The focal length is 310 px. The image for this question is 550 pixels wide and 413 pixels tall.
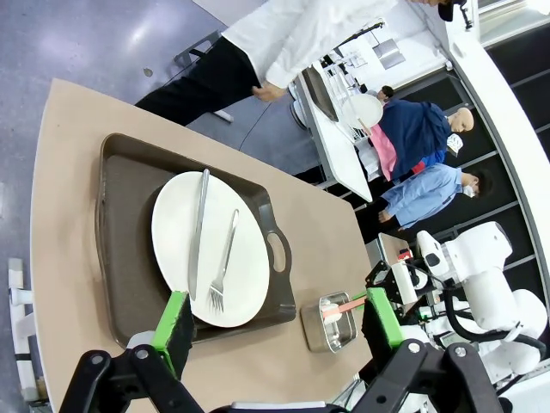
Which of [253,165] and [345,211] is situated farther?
[345,211]

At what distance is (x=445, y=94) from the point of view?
13.560ft

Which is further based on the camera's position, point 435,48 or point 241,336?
point 435,48

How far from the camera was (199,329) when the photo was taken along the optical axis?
41.8 cm

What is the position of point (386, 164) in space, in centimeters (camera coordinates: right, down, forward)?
(74.9, -31.1, 198.8)

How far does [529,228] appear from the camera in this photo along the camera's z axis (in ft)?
10.84

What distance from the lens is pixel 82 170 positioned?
0.35 meters

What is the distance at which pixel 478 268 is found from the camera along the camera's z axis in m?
0.50

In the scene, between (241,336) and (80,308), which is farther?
(241,336)

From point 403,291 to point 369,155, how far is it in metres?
1.69

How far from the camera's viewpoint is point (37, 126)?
1.02m

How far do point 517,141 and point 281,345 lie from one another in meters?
4.55

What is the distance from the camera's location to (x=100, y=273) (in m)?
0.33

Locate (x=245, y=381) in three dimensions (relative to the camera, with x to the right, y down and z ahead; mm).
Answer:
(-47, 272, 449)

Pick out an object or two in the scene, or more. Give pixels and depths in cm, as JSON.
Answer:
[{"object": "tray", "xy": [120, 224], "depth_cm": 37.4}]

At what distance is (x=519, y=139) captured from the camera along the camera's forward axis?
3327mm

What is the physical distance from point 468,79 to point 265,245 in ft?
15.65

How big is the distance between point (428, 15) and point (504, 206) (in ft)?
10.23
